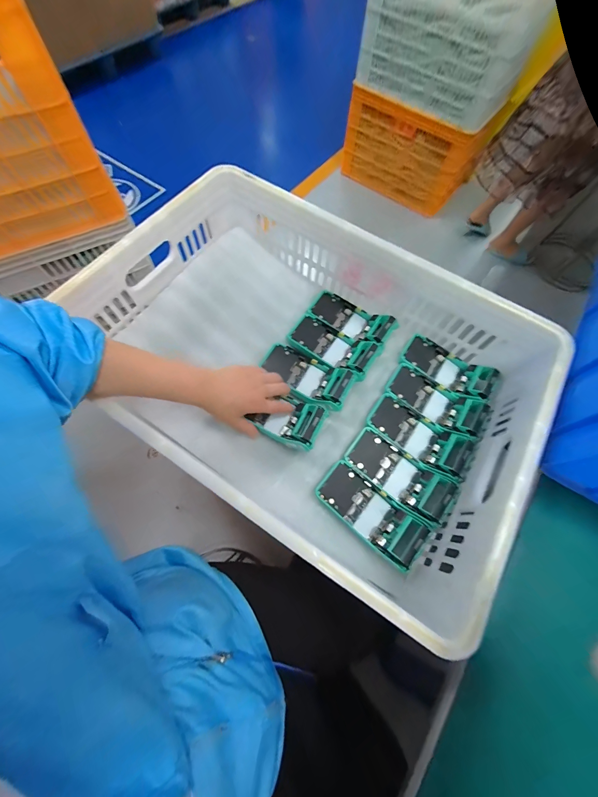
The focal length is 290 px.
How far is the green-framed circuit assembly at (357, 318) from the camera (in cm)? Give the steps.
Opposite edges: (312, 305), (388, 334)
Real size ~ 16.3 cm
Apparent size = sqrt((388 - 312)**2 + (334 - 305)**2) = 81 px
Distance from the camera = focal length * real size / apparent size = 290 * 16.3 / 81 = 58.4 cm
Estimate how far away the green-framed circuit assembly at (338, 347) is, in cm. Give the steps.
Opposite edges: (294, 328), (372, 363)
Real size ~ 16.5 cm
Apparent size = sqrt((372 - 294)**2 + (363 - 328)**2) = 85 px
Distance from the camera = focal length * real size / apparent size = 290 * 16.5 / 85 = 56.3 cm
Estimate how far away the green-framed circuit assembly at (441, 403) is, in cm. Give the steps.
Opposite edges: (388, 383), (483, 423)
Real size ~ 18.4 cm
Apparent size = sqrt((483 - 388)**2 + (423 - 383)**2) = 103 px
Distance from the camera = focal length * real size / apparent size = 290 * 18.4 / 103 = 51.8 cm
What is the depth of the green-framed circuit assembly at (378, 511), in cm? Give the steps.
Opposite edges: (324, 477), (420, 551)
Real size ~ 18.7 cm
Apparent size = sqrt((420 - 324)**2 + (551 - 477)**2) = 121 px
Distance from the camera = focal length * real size / apparent size = 290 * 18.7 / 121 = 44.8 cm
